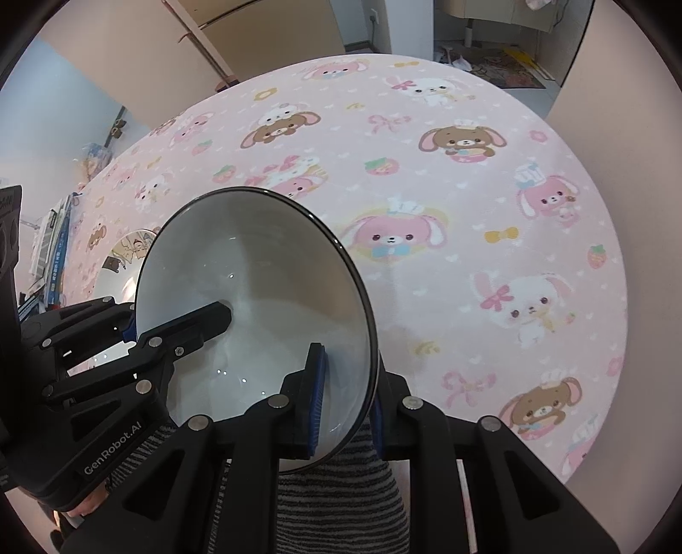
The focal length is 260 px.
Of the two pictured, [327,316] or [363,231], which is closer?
[327,316]

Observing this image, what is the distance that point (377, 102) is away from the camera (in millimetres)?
244

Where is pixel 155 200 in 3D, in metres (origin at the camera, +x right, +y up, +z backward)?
(-0.263, 0.120, -0.292)

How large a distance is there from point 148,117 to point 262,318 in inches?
81.66

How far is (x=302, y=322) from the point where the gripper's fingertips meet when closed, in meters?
0.026

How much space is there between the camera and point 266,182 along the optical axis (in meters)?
0.250

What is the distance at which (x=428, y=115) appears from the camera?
228 millimetres

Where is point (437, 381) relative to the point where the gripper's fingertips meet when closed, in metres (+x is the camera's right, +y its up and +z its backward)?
(0.075, -0.038, -0.054)

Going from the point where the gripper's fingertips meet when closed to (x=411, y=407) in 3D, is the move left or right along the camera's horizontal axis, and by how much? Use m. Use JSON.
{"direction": "right", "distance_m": 0.021}

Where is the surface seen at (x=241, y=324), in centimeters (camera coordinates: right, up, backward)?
(-5.5, -2.2, -13.9)

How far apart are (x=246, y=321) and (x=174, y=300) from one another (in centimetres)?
4.3

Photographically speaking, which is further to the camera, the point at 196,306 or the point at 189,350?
the point at 196,306

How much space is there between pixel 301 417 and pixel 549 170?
307mm

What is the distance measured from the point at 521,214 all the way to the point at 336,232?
0.567 ft

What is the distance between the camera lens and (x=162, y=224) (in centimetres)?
27.8

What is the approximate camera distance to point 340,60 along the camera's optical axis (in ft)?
0.897

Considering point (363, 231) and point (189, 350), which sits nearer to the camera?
point (189, 350)

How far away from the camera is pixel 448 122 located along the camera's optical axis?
0.222 metres

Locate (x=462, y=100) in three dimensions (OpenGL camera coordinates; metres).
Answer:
(0.143, 0.215, -0.224)

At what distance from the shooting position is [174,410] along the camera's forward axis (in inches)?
4.07

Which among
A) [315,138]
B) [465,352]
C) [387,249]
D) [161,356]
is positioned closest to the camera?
[161,356]

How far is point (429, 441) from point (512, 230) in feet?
0.673

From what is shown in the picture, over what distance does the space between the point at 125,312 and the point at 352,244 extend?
17.7cm

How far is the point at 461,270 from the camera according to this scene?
7.69 inches

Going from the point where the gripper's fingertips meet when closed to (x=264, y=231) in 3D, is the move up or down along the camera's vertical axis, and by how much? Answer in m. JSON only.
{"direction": "up", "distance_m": 0.061}

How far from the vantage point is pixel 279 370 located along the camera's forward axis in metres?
0.134

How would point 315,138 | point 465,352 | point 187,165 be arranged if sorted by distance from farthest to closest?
point 187,165 → point 315,138 → point 465,352
